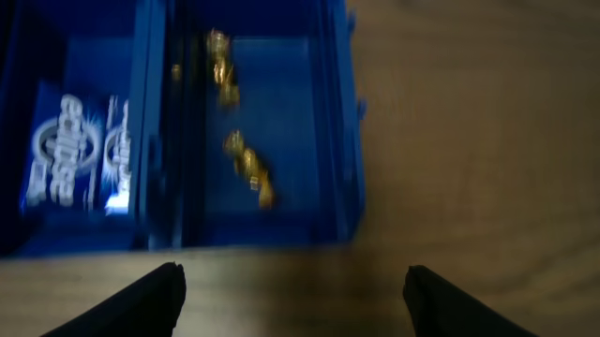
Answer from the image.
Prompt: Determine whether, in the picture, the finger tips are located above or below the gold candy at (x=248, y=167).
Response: Below

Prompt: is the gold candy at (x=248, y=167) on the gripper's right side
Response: No

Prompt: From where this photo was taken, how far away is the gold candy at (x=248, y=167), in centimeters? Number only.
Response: 21.3

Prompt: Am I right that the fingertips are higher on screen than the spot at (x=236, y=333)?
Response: Yes

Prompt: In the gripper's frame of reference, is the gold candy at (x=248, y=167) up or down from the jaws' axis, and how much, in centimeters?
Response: down: 2.4

